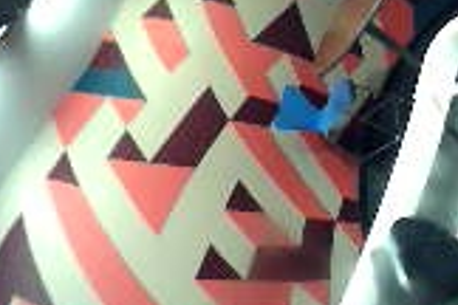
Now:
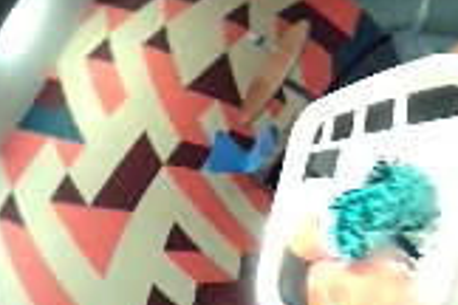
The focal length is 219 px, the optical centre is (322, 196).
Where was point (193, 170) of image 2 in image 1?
[261, 127]
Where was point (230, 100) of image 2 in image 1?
[301, 53]
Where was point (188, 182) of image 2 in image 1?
[254, 138]
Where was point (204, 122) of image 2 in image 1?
[273, 77]
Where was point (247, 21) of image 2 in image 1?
out of view
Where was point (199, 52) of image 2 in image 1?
[265, 4]
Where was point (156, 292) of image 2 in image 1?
[213, 253]
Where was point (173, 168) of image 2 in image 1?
[240, 123]
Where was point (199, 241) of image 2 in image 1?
[263, 201]
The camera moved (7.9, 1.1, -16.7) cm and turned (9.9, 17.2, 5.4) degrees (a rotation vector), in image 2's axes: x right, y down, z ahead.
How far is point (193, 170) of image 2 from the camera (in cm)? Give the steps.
Same point in image 1: (261, 127)
Lens distortion: too large to triangulate
Depth by eye ≈ 185.0 cm
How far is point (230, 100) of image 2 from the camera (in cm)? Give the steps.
Same point in image 1: (301, 53)
Lens distortion: too large to triangulate
Depth by eye ≈ 209.9 cm
